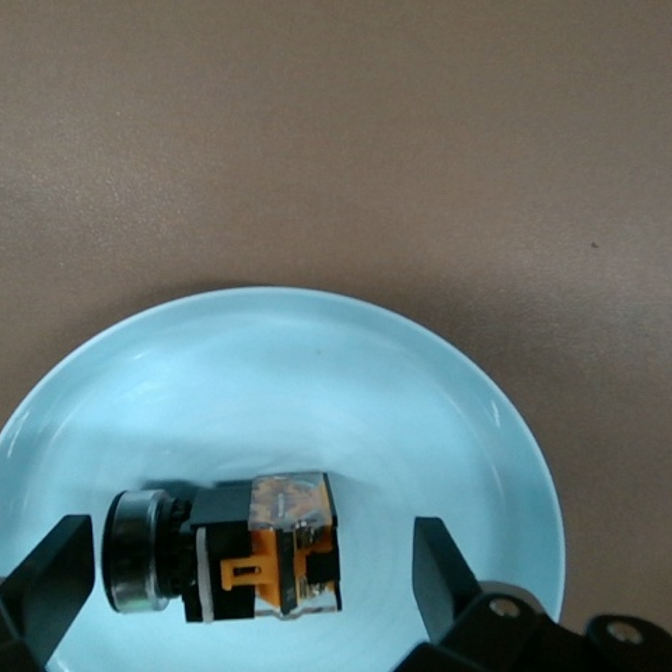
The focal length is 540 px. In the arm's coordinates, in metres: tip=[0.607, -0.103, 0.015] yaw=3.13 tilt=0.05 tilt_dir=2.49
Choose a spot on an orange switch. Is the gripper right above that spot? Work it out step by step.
Orange switch: at (241, 548)
Spot straight below the gripper: (253, 547)
Gap right in the picture ≈ -0.003 m
Gap up in the picture ≈ 0.007 m
Picture right, in the arm's axes = (cos(yaw), sin(yaw)) = (cos(3.13), sin(3.13)) = (-1.000, 0.012)
Picture up, in the arm's axes = (-sin(yaw), cos(yaw)) = (-0.012, -1.000)
Move = gap right * picture right + gap up * picture up = -0.003 * (-1.000, 0.012) + 0.007 * (-0.012, -1.000) = (0.003, -0.007) m
Target = tip + move = (0.607, -0.103) + (0.003, -0.007) = (0.610, -0.110) m
Length of the move = sqrt(0.003^2 + (-0.007)^2) = 0.008 m
Lined up (within 0.02 m)? 0.008 < 0.02, so yes
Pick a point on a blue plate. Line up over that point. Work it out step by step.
Blue plate: at (256, 363)
Spot straight below the gripper: (253, 547)
Gap right in the picture ≈ 0.002 m
Gap up in the picture ≈ 0.054 m
Picture right, in the arm's axes = (cos(yaw), sin(yaw)) = (cos(3.13), sin(3.13)) = (-1.000, 0.012)
Picture up, in the arm's axes = (-sin(yaw), cos(yaw)) = (-0.012, -1.000)
Move = gap right * picture right + gap up * picture up = 0.002 * (-1.000, 0.012) + 0.054 * (-0.012, -1.000) = (-0.003, -0.054) m
Target = tip + move = (0.607, -0.103) + (-0.003, -0.054) = (0.604, -0.157) m
Length of the move = sqrt((-0.003)^2 + (-0.054)^2) = 0.054 m
Lined up to begin with (within 0.02 m)? 0.054 >= 0.02, so no
